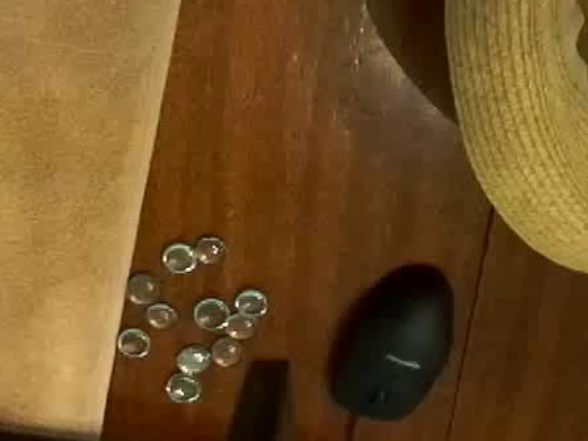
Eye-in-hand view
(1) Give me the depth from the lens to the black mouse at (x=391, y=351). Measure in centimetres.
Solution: 57.4 centimetres
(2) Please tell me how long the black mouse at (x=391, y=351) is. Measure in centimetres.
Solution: 10.3 centimetres
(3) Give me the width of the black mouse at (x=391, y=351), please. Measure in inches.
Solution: 2.6 inches
